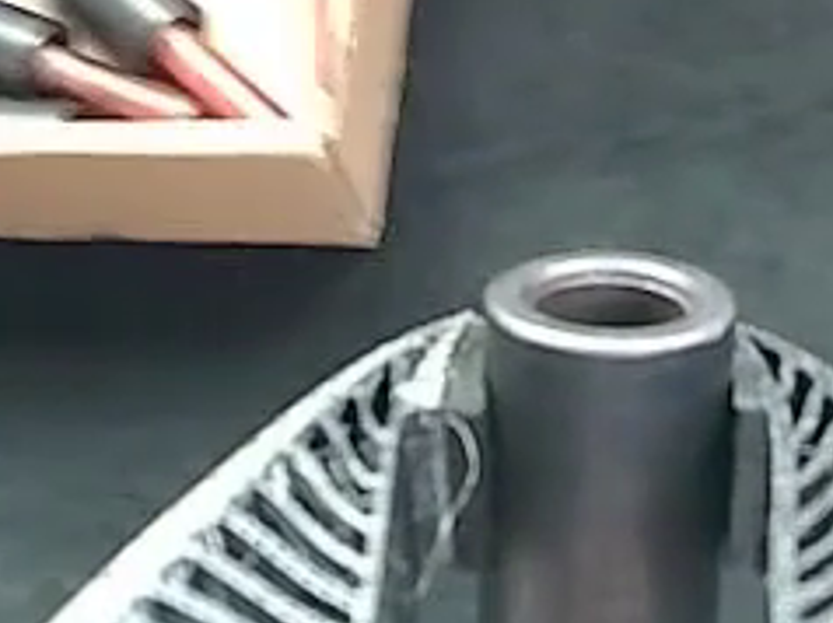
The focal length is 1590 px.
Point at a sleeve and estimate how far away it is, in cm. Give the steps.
Position in the image: (607, 533)
Endpoints: (481, 514), (726, 518)
Apparent span = √((726 - 481)² + (518 - 514)²) = 245 px
Actual span ≈ 1.9 cm
Depth = focal length · actual span / apparent span = 1590 · 1.9 / 245 = 12.3 cm
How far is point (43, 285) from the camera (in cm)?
30.9
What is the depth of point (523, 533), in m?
0.124
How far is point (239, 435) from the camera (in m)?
0.291
